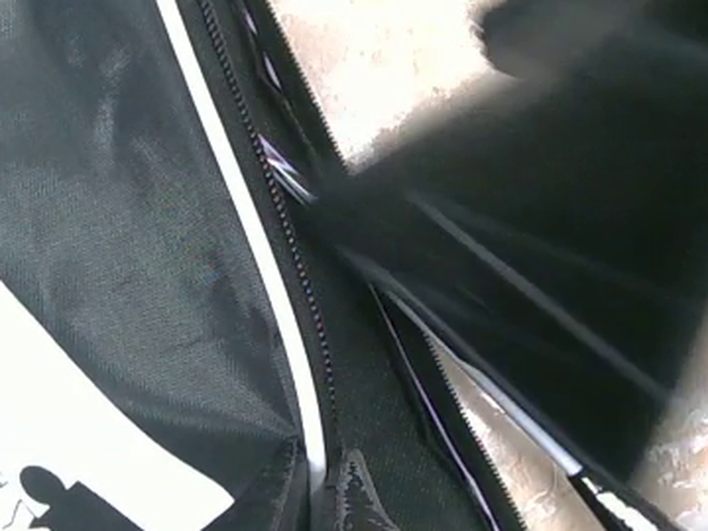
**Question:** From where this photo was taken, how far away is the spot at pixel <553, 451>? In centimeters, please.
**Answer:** 22.9

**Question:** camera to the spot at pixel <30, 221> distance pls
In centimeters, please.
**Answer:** 20.4

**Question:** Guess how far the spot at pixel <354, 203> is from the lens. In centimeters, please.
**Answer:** 23.9

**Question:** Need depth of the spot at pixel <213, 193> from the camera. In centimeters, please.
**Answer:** 17.6

